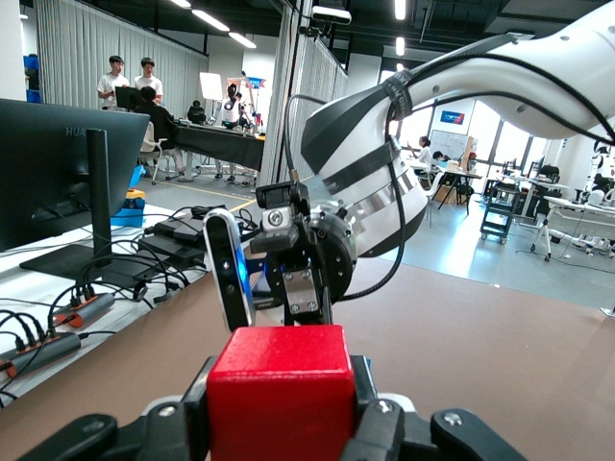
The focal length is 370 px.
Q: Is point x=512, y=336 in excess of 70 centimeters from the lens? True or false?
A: true
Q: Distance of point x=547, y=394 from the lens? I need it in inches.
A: The camera is 28 inches from point x=547, y=394.
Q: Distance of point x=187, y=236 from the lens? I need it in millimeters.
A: Somewhere near 1112 millimeters.
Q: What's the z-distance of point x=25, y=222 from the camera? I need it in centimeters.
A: Estimated at 83 centimeters.
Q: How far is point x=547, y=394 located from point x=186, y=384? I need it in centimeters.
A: Looks like 67 centimeters.
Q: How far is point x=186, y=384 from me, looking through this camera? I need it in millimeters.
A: 587 millimeters or so.
